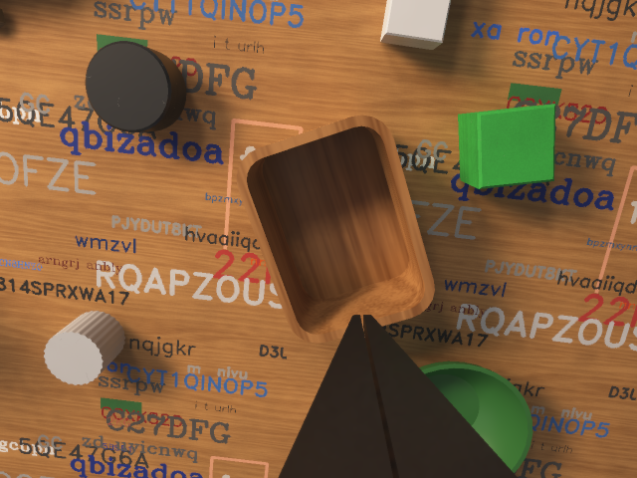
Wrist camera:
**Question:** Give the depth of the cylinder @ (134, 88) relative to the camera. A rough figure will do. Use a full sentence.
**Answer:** Along the camera's viewing axis, the cylinder @ (134, 88) is 0.24 meters out.

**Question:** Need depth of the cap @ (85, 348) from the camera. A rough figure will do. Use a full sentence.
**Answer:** Seen from the camera, the cap @ (85, 348) lies at a depth of 0.27 meters.

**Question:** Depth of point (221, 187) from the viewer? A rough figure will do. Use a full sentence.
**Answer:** Looking through the camera, point (221, 187) is about 0.28 meters away.

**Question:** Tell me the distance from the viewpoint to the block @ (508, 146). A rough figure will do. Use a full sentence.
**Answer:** The distance between the lens and the block @ (508, 146) is 0.23 meters.

